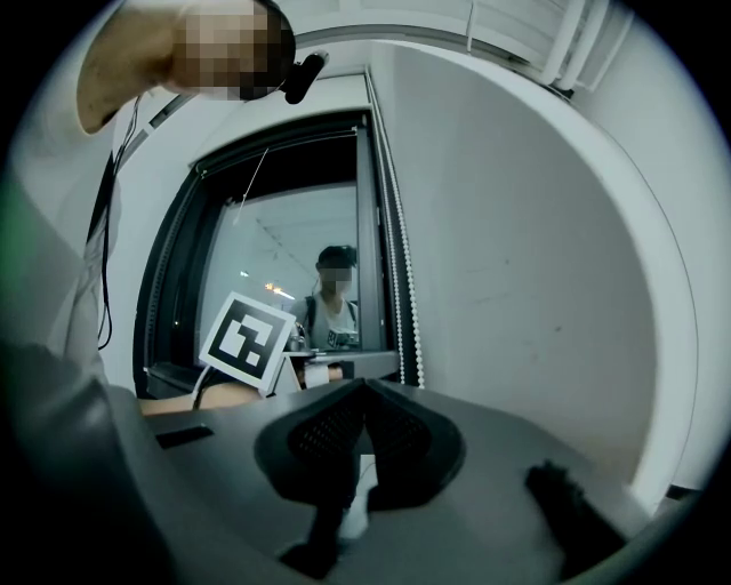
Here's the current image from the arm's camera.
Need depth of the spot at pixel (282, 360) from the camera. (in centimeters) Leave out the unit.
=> 12.3
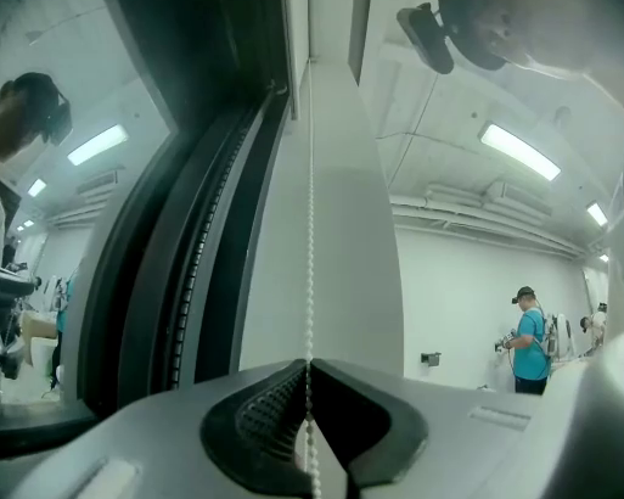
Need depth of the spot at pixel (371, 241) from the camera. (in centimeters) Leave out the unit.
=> 29.4
